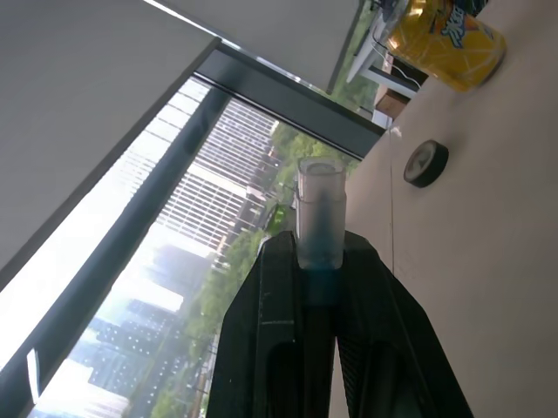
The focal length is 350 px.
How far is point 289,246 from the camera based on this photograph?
3.06 inches

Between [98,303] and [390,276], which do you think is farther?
[98,303]

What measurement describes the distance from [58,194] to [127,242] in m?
0.195

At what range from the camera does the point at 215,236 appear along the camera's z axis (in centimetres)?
124.7

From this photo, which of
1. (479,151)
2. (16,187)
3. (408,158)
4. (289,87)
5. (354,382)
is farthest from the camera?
(289,87)

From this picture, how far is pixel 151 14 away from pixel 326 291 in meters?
1.077

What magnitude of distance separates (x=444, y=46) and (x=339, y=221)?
0.344 m

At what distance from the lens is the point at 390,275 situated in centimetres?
7.2

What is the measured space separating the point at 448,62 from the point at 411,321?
35.7 cm

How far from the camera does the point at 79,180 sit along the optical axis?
2.237 ft

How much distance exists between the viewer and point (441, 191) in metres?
0.314

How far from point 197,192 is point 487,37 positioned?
3.333ft

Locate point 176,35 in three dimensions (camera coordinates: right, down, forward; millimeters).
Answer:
(-279, -481, 933)

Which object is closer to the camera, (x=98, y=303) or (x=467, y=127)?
(x=467, y=127)

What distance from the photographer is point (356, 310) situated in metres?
0.064

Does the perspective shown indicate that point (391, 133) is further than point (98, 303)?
No

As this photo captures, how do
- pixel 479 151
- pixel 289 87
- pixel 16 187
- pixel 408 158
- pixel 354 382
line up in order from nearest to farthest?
pixel 354 382, pixel 479 151, pixel 408 158, pixel 16 187, pixel 289 87

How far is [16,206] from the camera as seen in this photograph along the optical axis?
1.971ft

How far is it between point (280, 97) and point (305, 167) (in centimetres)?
109.7

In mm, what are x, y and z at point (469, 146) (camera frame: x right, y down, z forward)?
(169, -57, 305)

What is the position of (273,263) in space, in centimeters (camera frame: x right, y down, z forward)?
(-0.1, 1.1, 7.2)

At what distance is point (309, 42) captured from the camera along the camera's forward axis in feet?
3.822

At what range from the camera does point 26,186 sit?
0.622m
